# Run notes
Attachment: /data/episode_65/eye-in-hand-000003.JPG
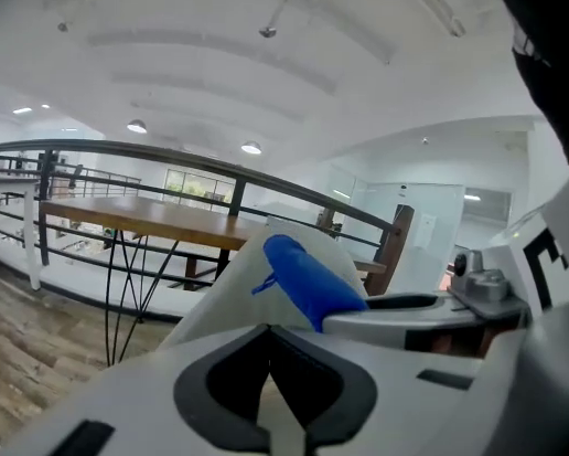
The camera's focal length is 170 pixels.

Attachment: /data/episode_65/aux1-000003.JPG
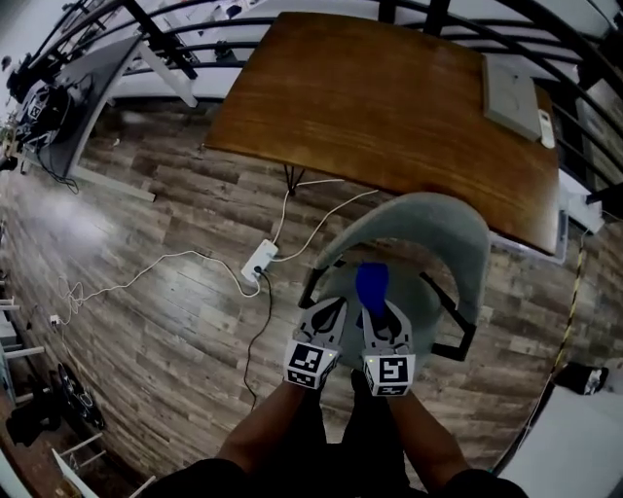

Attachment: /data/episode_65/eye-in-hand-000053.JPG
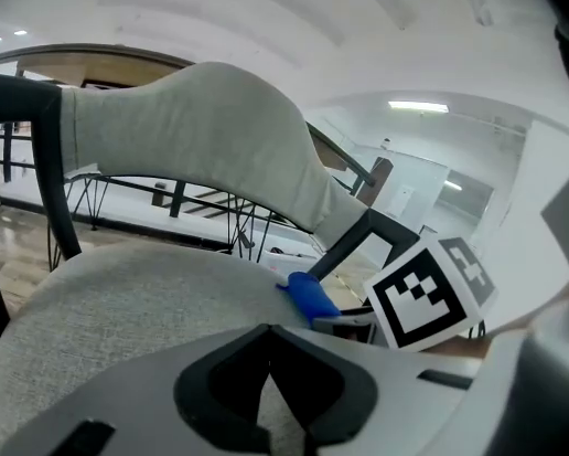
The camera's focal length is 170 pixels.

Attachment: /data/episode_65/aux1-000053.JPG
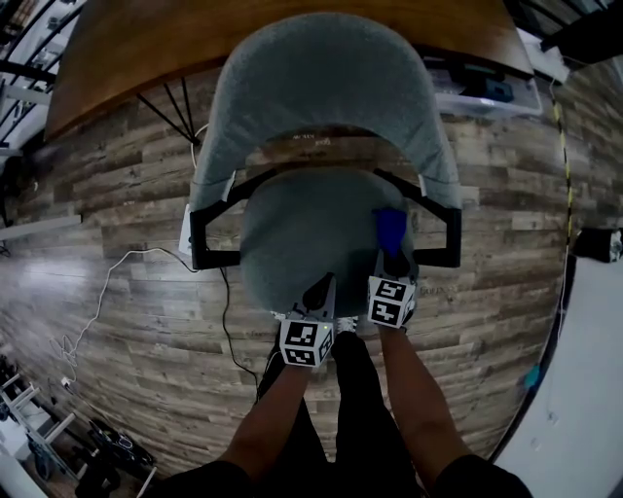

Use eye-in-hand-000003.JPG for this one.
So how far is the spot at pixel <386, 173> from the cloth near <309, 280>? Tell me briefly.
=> Approximately 15.1 feet.
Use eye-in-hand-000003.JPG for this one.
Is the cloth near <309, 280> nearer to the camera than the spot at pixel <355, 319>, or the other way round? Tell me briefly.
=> Going with the spot at pixel <355, 319>.
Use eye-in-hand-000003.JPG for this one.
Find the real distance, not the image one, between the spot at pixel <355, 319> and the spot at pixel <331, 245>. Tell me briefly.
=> Just about 1.0 feet.
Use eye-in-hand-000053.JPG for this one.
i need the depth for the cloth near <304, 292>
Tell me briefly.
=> 0.8 feet or so.
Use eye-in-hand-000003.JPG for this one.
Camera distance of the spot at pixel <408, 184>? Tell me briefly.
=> Around 10.9 feet.
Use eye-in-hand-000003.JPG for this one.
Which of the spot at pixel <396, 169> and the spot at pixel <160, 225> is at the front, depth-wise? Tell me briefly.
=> I'd say the spot at pixel <160, 225>.
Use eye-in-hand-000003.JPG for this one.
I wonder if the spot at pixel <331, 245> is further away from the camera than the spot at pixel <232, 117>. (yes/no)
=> no
